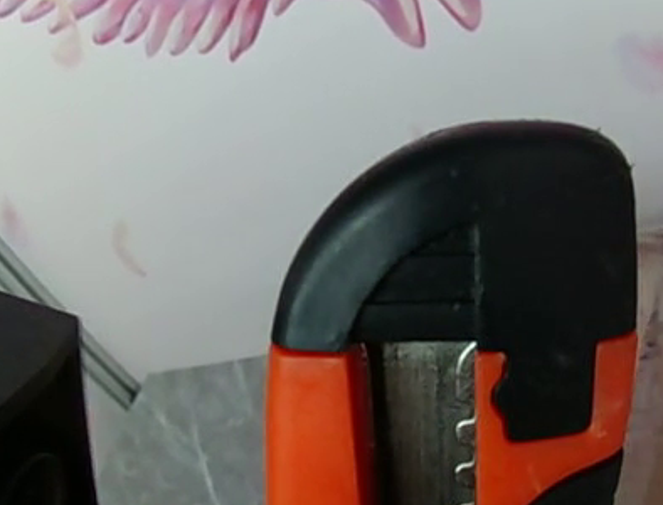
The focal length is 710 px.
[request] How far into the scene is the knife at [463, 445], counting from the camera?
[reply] 0.067 m.
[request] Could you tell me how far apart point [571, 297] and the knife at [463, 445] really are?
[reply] 0.018 m.
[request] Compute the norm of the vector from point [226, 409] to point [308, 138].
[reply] 0.330 m.
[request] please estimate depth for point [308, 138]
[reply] 0.570 m.
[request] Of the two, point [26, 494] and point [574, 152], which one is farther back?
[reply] Point [26, 494].
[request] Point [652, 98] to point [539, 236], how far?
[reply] 0.448 m.
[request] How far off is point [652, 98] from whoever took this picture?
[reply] 0.447 m.
